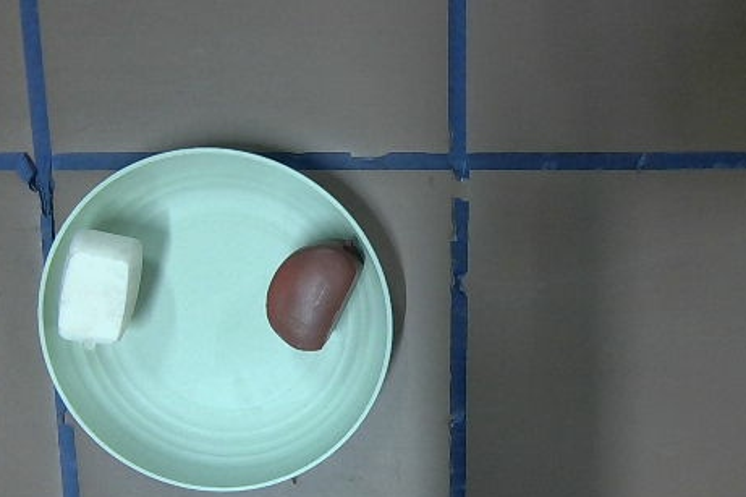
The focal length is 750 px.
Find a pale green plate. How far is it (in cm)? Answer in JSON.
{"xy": [199, 399], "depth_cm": 45.3}
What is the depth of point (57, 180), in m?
0.435
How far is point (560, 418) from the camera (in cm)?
46.3
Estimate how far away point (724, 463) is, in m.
0.468
